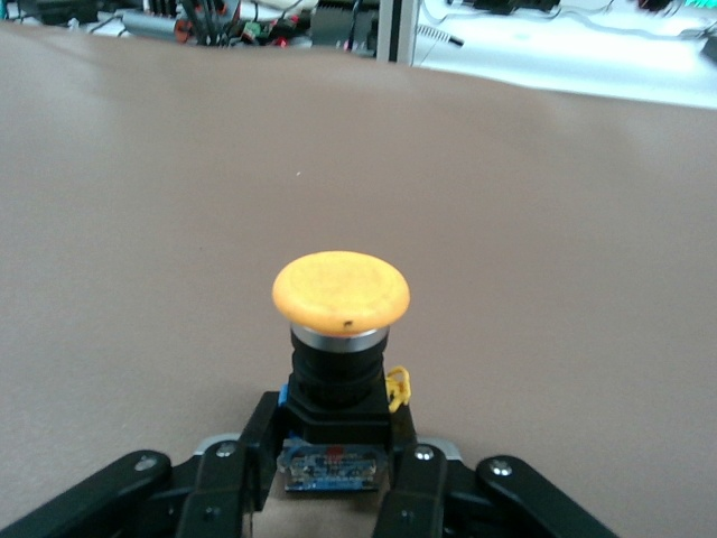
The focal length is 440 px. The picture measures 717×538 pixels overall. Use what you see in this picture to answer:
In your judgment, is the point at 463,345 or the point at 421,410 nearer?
the point at 421,410

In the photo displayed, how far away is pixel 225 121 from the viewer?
1.304 ft

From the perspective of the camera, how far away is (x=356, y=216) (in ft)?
0.928

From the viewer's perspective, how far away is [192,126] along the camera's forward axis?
15.27 inches

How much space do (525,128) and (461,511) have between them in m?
0.386

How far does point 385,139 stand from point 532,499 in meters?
0.328

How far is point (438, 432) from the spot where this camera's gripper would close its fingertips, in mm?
40

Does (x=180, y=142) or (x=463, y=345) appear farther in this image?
(x=180, y=142)

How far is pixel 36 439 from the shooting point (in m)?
0.160

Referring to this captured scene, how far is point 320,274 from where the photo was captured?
125 mm

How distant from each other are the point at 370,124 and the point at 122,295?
0.882 feet

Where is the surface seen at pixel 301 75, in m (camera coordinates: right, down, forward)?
(-0.071, -0.233, 0.509)

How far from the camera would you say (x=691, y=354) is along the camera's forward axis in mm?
203

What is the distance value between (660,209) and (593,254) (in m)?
0.092

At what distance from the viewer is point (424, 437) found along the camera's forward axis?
0.163m

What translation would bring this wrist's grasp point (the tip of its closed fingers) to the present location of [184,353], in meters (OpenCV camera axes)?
(-0.069, -0.027, 0.029)

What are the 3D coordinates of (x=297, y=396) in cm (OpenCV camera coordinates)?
(-2.0, 3.8, 13.6)

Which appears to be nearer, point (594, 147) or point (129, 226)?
point (129, 226)

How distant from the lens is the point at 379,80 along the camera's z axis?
1.668 feet

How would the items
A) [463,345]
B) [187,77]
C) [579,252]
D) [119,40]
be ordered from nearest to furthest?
1. [463,345]
2. [579,252]
3. [187,77]
4. [119,40]

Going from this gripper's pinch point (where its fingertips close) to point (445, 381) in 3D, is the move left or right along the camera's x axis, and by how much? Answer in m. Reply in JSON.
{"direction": "right", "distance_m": 0.046}

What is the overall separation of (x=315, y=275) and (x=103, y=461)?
10.8 centimetres

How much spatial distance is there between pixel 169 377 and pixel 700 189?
38.5 cm

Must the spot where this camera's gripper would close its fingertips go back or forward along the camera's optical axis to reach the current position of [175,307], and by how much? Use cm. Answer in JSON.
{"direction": "forward", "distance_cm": 5.0}

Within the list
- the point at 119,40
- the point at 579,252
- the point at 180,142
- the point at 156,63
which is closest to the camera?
the point at 579,252

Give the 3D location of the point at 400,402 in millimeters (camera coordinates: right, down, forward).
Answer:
(13, 44, 147)

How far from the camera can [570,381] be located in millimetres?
189
